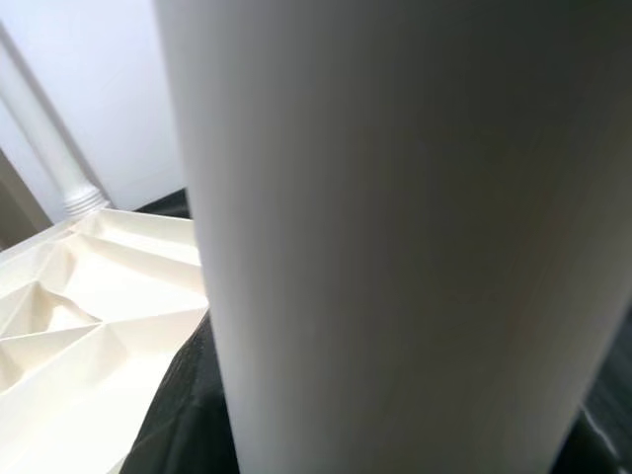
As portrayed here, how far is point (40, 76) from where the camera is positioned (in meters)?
0.491

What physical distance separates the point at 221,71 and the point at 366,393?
0.152 ft

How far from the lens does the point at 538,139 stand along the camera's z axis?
0.042 meters

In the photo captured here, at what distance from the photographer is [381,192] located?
0.045 meters

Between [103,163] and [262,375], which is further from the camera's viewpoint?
[103,163]

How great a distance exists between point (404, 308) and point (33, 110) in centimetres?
59.9

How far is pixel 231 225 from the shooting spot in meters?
0.055

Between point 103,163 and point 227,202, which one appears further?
point 103,163

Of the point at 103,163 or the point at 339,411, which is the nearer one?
the point at 339,411

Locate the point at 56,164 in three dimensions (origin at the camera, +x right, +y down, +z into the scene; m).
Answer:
(-0.337, -0.089, 0.518)

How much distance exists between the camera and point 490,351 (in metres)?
0.052

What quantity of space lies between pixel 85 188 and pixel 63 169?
0.034 meters

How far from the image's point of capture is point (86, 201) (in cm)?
53.6

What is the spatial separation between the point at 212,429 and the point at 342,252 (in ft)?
0.121

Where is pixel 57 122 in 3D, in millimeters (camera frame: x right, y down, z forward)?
(-328, -140, 507)

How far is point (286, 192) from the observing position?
48 millimetres

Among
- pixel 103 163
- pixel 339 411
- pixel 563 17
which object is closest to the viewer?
pixel 563 17

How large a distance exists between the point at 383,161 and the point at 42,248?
2.023ft

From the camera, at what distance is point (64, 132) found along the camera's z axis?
1.679 ft

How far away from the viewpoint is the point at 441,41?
0.039 m

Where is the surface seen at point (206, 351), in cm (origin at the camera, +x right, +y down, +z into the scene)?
(-1.9, 2.1, 7.0)

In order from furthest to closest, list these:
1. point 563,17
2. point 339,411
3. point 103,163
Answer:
point 103,163 → point 339,411 → point 563,17
